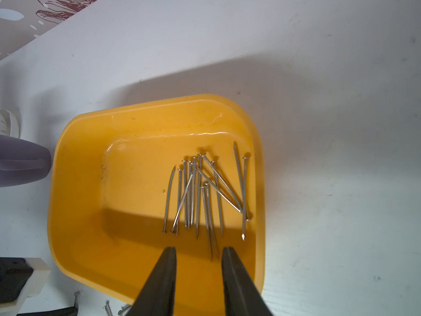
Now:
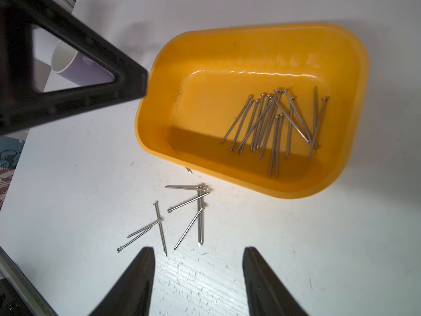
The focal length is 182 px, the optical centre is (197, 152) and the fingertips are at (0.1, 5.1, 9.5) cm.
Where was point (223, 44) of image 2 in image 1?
[122, 119]
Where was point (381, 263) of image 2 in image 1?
out of view
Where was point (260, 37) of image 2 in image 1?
[153, 111]
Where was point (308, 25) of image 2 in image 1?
[192, 97]
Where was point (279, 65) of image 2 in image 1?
[192, 125]
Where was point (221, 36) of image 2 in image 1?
[115, 115]
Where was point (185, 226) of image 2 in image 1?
out of view
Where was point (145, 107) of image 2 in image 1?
[58, 209]
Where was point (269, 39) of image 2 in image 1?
[162, 111]
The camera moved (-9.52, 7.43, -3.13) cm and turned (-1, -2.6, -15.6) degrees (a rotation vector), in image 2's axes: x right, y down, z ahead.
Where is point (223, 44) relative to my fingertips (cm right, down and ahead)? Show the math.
Match in image 1: (122, 119)
Lens distortion: small
Corrected for the turn = (122, 119) rotated by (1, 2.6, 15.6) degrees = (143, 99)
Disparity in x = 143 - 223 = -80 px
Pixels from centre = 143 - 197 = -54 px
Depth = (focal length * move right - pixels from centre * move ahead) / disparity = (182 * (-9.52) - (-54) * (-3.13)) / (-80) = (-1732.64 - 169.02) / (-80) = -1901.66 / (-80) = 23.8 cm
Right of the camera ~ 3.3 cm
Down from the camera ~ -13.2 cm
From the fingertips = (right, down, depth) - fingertips = (3.3, -13.2, 23.8) - (0.1, 5.1, 9.5) = (3.2, -18.3, 14.3) cm
Between the fingers? no
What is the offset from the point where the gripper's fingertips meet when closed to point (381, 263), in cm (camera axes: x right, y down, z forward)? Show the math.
Match in image 1: out of view, so can't triangulate
Depth by eye ~ 17.1 cm
Right of the camera ~ 17.3 cm
Down from the camera ~ 9.8 cm
From the fingertips = (right, down, depth) - fingertips = (17.3, 9.8, 17.1) - (0.1, 5.1, 9.5) = (17.2, 4.7, 7.6) cm
Between the fingers? no
